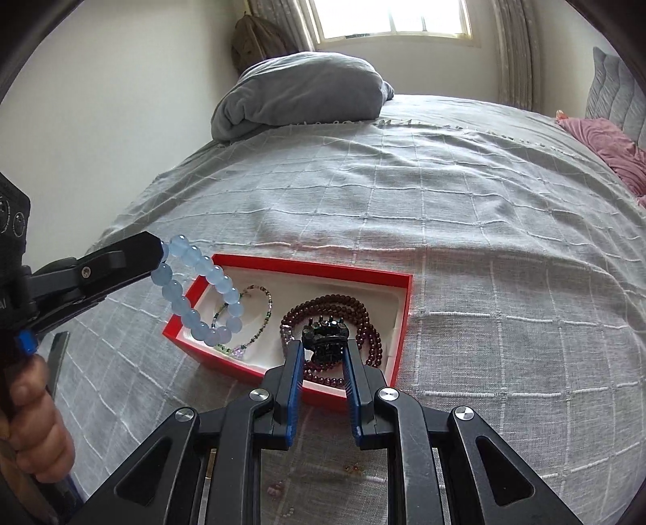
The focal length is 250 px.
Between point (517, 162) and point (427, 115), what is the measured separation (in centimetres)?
39.1

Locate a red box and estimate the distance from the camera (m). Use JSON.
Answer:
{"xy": [363, 275], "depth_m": 0.177}

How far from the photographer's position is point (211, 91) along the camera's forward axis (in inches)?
53.26

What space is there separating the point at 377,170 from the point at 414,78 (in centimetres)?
205.6

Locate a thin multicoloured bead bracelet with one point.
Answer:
(265, 319)

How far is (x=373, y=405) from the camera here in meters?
0.075

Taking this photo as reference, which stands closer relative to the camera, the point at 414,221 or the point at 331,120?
the point at 414,221

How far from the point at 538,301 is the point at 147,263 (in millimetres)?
301

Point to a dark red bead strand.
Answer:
(365, 319)

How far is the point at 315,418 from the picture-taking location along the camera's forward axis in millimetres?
161

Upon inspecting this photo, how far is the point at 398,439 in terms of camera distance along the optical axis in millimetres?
58

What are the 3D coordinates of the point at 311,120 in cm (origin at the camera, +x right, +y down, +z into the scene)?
(-3.9, -48.6, 62.7)

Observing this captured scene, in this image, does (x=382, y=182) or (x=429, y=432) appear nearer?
(x=429, y=432)

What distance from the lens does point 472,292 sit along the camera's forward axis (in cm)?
19.9

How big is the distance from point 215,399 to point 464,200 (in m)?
0.370

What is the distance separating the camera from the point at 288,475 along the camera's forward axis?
0.452ft

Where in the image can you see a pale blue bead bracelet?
[202, 299]

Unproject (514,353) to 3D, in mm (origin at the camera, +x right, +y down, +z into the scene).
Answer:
(156, 57, 155)

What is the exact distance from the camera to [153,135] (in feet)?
3.493

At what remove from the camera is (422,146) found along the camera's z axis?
0.433 m

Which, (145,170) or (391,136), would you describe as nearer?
(391,136)
